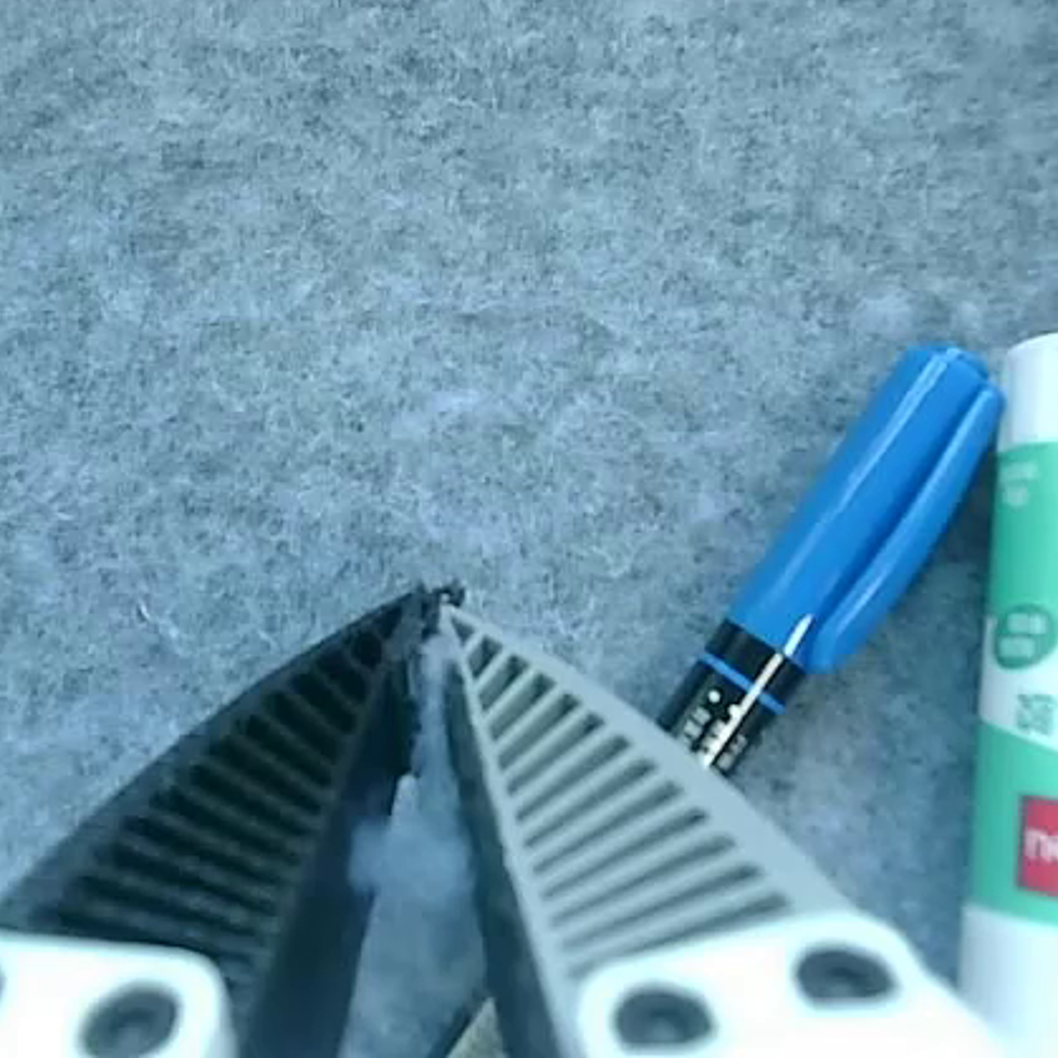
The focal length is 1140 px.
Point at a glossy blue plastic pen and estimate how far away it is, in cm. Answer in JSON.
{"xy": [844, 529], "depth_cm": 12.2}
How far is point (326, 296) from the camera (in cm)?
16.0
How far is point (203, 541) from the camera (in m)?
0.153
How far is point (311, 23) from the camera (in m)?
0.175
